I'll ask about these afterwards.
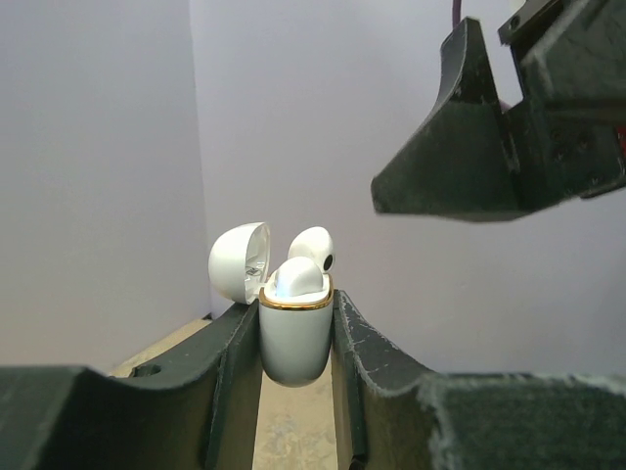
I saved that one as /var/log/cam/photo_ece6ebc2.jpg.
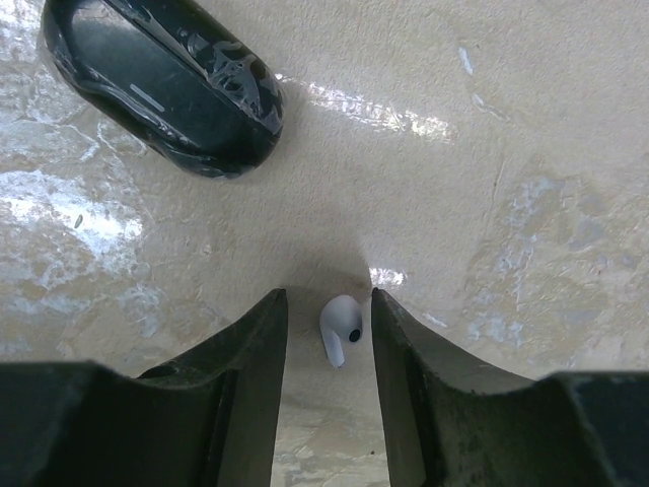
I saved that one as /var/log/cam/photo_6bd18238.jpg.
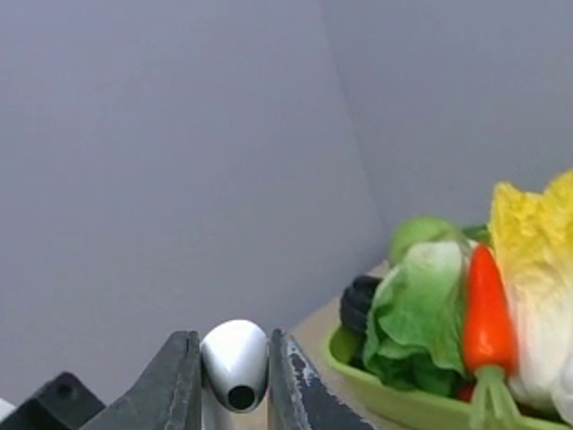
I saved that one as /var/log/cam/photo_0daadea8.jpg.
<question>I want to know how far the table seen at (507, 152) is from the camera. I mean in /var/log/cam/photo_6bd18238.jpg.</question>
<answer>6 inches</answer>
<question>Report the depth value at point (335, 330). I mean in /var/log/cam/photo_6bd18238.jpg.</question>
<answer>6 inches</answer>
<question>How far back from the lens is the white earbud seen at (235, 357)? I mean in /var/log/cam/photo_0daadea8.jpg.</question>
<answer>5 inches</answer>
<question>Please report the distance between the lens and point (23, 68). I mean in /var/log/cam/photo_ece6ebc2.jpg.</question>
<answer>20 inches</answer>
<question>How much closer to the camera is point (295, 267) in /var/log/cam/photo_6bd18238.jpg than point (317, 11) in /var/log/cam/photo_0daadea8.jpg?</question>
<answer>32 inches</answer>
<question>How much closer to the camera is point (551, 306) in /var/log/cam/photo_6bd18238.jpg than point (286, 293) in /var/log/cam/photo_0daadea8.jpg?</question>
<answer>32 inches</answer>
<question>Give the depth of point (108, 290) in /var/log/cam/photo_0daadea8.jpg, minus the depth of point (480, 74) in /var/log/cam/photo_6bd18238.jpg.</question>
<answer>27 inches</answer>
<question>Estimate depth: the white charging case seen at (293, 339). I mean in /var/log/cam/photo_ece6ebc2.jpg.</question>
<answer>4 inches</answer>
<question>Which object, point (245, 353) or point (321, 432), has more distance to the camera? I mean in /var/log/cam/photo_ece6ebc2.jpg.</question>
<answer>point (321, 432)</answer>
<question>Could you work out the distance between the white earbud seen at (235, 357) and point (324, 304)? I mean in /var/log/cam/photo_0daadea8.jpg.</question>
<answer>35 inches</answer>
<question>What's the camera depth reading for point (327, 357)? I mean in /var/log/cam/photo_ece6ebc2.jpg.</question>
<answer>5 inches</answer>
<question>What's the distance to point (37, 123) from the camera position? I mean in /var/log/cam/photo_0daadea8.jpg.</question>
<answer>30 inches</answer>
